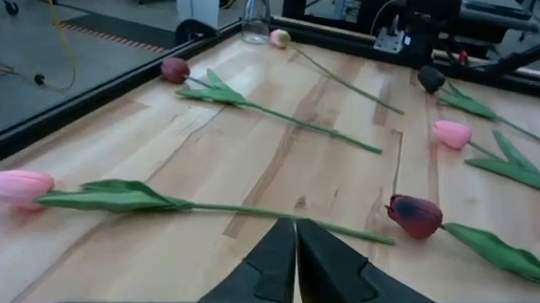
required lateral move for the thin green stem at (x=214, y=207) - Left.
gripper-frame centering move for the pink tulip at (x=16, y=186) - Left by 8.0 inches, down by 1.7 inches.
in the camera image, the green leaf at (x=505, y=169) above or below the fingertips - Above.
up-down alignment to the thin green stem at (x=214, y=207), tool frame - Down by 2.9 inches.
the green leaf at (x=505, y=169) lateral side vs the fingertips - Right.
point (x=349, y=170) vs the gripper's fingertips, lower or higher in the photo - Higher.
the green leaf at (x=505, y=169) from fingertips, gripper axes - Right by 10.7 inches, down by 3.0 inches, forward by 10.9 inches.
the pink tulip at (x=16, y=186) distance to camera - 10.2 inches.
